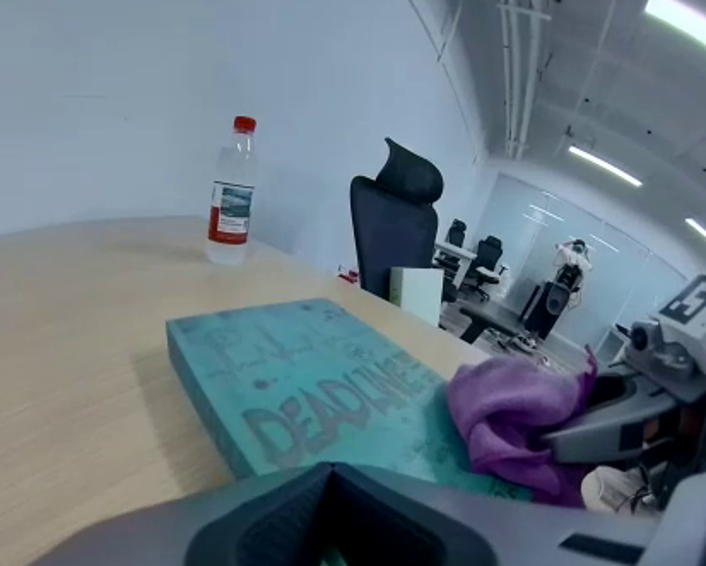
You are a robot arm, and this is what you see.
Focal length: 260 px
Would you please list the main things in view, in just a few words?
Bottle, teal box, purple cloth, table, office chairs, robot gripper
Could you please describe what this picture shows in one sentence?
A robot's gripper holds a purple cloth against a teal box on a light wooden table, with a bottle nearby and office chairs in the background.
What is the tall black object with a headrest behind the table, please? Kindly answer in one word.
Chair
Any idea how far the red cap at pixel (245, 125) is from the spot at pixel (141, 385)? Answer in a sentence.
From the red cap at pixel (245, 125) to the spot at pixel (141, 385) it is 37.1 cm.
